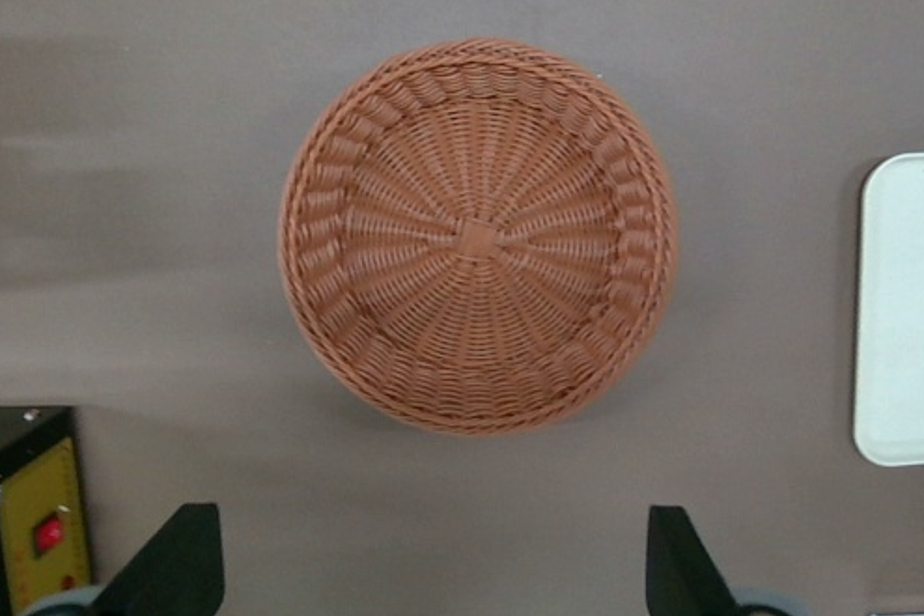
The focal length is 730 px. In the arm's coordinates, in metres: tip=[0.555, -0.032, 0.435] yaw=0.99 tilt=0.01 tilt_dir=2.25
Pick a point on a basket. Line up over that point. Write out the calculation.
Basket: at (478, 236)
Spot straight below the gripper: (473, 269)
Offset right in the image ≈ 0.004 m
Offset up in the image ≈ 0.028 m
Image right, in the arm's axes = (cos(yaw), sin(yaw)) = (cos(0.99), sin(0.99)) = (0.549, 0.836)
Image up, in the arm's axes = (-sin(yaw), cos(yaw)) = (-0.836, 0.549)
Move = offset right × image right + offset up × image up = 0.004 × (0.549, 0.836) + 0.028 × (-0.836, 0.549) = (-0.021, 0.019) m
New position = tip + move = (0.555, -0.032) + (-0.021, 0.019) = (0.534, -0.013) m
Length of the move = √((-0.021)² + 0.019²) = 0.028 m
Lined up before the move (within 0.02 m)? 0.028 ≥ 0.02, so no
